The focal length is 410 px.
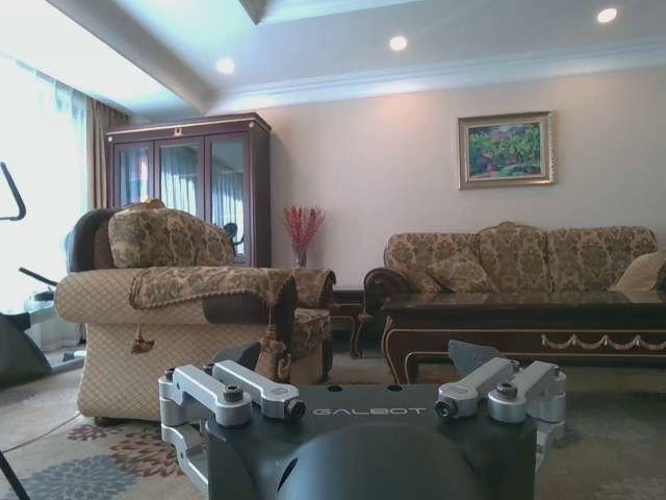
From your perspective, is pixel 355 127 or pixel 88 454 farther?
pixel 355 127

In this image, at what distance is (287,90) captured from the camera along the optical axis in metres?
4.134

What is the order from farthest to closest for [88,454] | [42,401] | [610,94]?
1. [610,94]
2. [42,401]
3. [88,454]

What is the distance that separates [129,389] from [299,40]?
115.71 inches

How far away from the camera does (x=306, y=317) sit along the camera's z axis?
1.976m

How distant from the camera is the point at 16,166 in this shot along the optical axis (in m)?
3.290

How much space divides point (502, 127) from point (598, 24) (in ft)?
3.316

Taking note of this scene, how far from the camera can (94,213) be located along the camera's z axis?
1741 mm

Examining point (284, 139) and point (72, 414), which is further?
point (284, 139)

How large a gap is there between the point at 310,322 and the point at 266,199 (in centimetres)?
231.2

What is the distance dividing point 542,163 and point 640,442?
105.47 inches

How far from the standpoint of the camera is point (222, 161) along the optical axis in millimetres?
3827

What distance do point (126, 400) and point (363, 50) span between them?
322.9 centimetres

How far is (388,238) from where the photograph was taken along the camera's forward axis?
388.8 cm

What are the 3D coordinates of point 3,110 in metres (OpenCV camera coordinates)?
(-2.658, -1.158, 3.248)

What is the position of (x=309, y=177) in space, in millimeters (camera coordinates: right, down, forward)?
(-259, -773, 4064)

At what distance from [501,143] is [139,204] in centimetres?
307.1

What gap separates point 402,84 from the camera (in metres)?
3.910

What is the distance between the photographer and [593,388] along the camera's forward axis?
2.211m

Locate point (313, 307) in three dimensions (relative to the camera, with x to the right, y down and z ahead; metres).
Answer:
(-0.125, 0.296, 2.339)

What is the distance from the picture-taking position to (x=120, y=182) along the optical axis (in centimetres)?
406.4

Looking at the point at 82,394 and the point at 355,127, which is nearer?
the point at 82,394

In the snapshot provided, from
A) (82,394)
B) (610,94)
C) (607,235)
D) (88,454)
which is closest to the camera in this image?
(88,454)
